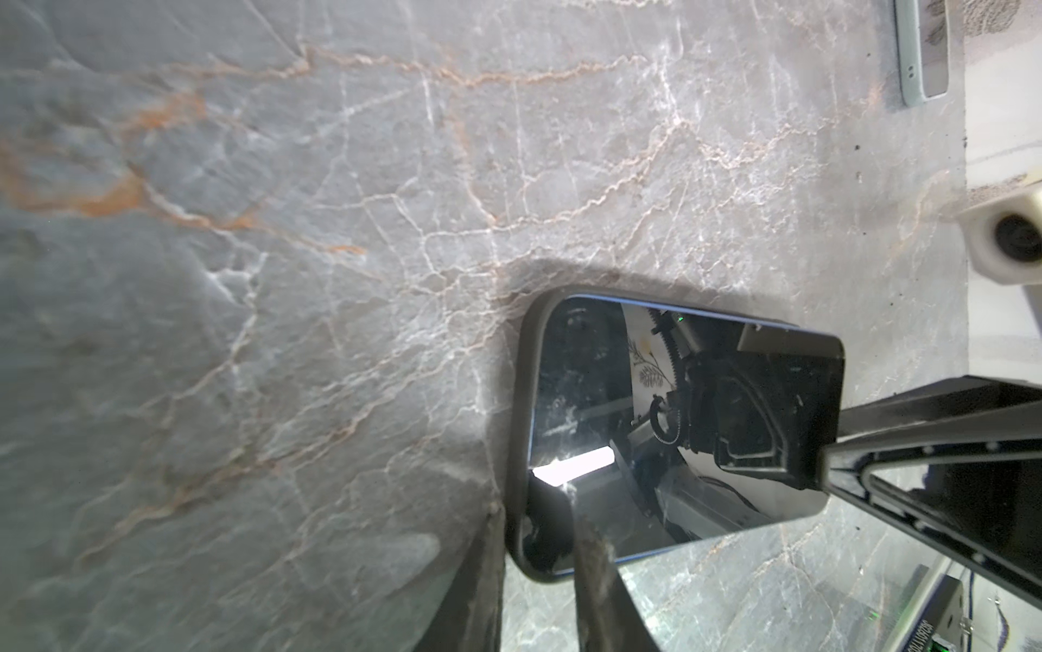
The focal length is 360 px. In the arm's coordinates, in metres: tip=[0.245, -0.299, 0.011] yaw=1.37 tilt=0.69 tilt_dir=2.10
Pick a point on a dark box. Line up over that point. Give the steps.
Dark box: pixel (929, 621)
Spot straight below the gripper: (530, 532)
Gap right in the picture: about 0.367 m
Gap up in the picture: about -0.178 m
Picture right, in the arm's axes = (cos(yaw), sin(yaw)) = (cos(1.37), sin(1.37)) = (0.199, 0.980)
Picture up, in the arm's axes = (-sin(yaw), cos(yaw)) = (-0.980, 0.199)
Move = gap right * picture right + gap up * picture up = 0.367 * (0.199, 0.980) + (-0.178) * (-0.980, 0.199) = (0.247, 0.324) m
New position = tip + move = (0.245, -0.299) + (0.247, 0.324) = (0.492, 0.025) m
Length of the move = sqrt(0.247^2 + 0.324^2) = 0.407 m
Lined up to begin with (within 0.02 m)? 0.407 >= 0.02, so no
